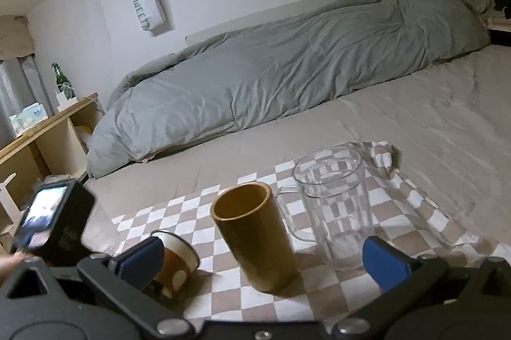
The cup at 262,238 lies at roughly 12 in from the camera.
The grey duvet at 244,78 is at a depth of 46 in.
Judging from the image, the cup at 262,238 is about 5 in long.
